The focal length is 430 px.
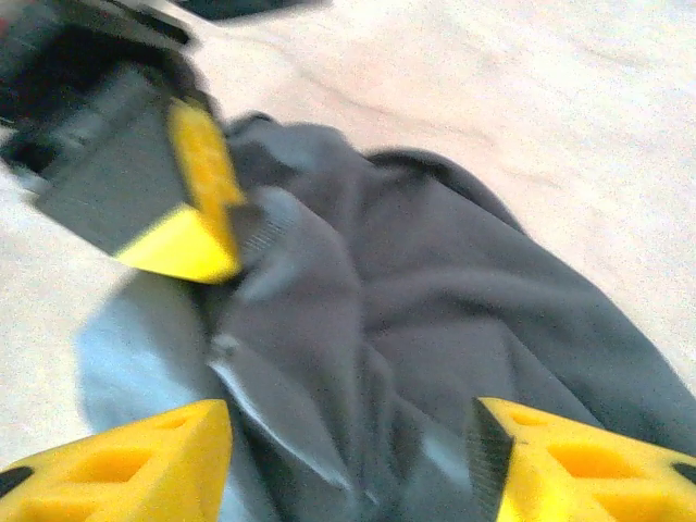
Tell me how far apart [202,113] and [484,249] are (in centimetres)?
17.3

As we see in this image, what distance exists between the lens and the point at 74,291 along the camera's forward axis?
30.1 cm

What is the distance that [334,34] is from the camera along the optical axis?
0.384m

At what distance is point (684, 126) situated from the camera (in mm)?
293

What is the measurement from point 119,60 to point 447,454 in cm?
19.2

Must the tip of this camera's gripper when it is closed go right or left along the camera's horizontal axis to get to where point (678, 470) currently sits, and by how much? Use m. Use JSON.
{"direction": "right", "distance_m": 0.047}

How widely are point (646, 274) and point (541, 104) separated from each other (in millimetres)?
145

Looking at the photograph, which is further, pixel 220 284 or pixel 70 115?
pixel 220 284

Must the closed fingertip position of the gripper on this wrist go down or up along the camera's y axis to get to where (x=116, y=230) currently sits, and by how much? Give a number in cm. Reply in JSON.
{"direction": "up", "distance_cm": 4.6}

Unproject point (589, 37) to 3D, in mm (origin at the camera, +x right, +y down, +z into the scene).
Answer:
(199, -181, 340)

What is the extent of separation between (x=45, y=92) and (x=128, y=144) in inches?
1.03

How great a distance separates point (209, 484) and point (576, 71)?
37.2cm

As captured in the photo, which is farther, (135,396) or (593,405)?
(593,405)

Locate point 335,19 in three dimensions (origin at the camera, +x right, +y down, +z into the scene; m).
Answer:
(-0.007, -0.225, 0.392)

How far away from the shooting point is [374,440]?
18.2 centimetres

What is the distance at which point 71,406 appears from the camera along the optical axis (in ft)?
0.867

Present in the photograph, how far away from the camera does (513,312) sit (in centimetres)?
22.5

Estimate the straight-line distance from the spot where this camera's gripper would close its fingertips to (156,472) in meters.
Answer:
0.042

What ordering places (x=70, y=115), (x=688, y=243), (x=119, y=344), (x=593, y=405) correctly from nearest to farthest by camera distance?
(x=70, y=115) < (x=119, y=344) < (x=593, y=405) < (x=688, y=243)

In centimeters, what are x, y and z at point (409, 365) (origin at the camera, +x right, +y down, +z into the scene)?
(3.2, 5.0, 20.5)

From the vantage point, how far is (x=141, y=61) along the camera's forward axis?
0.142 meters

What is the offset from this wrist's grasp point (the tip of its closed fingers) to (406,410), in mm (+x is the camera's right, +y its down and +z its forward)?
(27, 33, 103)

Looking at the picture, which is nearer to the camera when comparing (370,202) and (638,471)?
(638,471)

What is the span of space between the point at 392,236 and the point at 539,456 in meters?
0.207

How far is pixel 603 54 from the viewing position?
330 millimetres

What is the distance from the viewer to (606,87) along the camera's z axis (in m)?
0.317

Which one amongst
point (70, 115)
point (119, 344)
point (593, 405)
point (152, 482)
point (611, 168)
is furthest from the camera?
point (611, 168)
